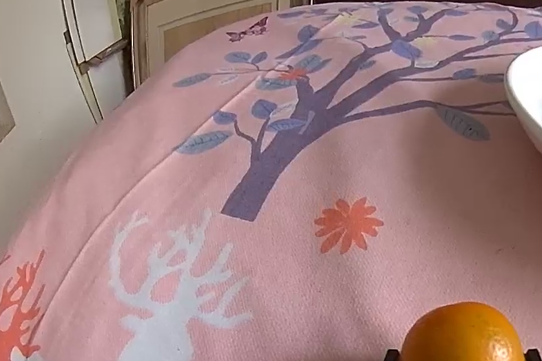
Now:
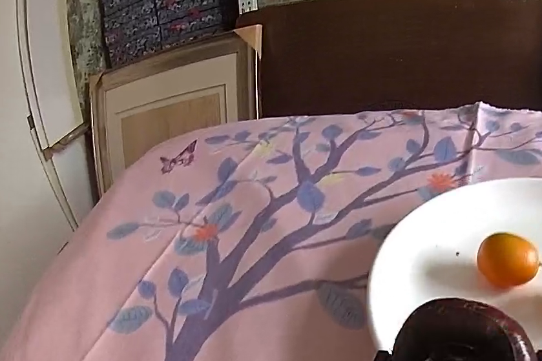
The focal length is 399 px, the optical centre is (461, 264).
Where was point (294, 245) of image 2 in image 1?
[399, 77]
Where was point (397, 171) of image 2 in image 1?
[492, 40]
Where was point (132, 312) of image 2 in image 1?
[206, 137]
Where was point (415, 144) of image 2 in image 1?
[505, 23]
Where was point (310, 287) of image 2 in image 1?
[425, 105]
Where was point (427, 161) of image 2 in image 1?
[519, 35]
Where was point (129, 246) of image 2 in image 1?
[200, 90]
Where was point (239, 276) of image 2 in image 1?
[340, 100]
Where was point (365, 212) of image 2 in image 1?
[468, 63]
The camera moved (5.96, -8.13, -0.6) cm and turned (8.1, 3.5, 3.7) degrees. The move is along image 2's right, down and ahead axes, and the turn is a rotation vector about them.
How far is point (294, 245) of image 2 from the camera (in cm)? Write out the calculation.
Same point in image 1: (399, 77)
Lens distortion: too large to triangulate
Depth ≈ 29.4 cm
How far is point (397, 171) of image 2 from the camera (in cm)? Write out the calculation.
Same point in image 1: (492, 40)
Lens distortion: too large to triangulate
Depth ≈ 39.0 cm
